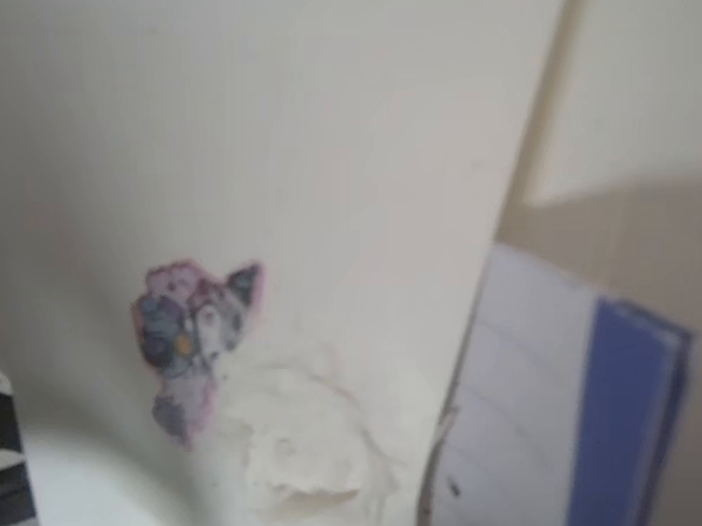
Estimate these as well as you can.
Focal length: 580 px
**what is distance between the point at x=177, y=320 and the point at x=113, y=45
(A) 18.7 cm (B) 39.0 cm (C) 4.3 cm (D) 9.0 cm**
C

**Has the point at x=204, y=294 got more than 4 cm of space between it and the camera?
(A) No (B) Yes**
B

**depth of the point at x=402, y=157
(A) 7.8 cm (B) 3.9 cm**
A

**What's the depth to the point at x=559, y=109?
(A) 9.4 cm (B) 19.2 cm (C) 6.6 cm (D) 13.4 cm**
C

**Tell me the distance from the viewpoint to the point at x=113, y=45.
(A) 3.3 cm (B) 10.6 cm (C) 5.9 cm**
B

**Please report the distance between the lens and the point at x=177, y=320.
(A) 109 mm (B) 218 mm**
A

